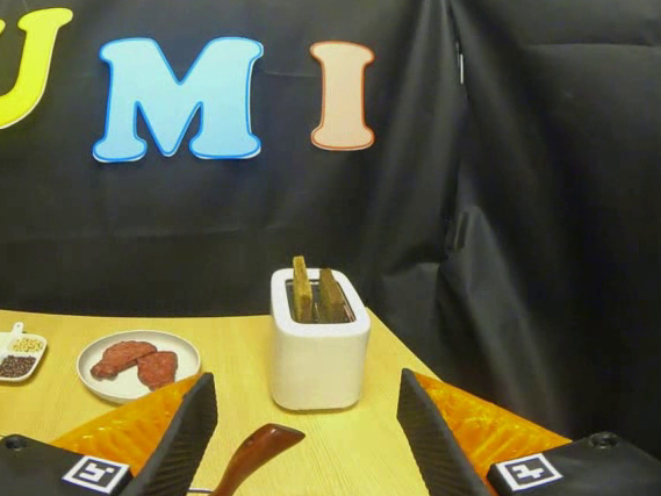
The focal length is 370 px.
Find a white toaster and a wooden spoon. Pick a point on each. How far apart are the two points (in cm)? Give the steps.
White toaster: pixel (318, 358), depth ≈ 41.4 cm
Wooden spoon: pixel (246, 466), depth ≈ 19.8 cm
Gap in the image plane ≈ 5.5 cm
Depth gap = 41.4 − 19.8 = 21.6 cm
Total distance = √(gap in the image plane² + depth gap²) = √(5.5² + 21.6²) = 22.3 cm
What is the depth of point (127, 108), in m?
0.683
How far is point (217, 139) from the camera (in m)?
0.761
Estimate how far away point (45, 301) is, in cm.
68.9
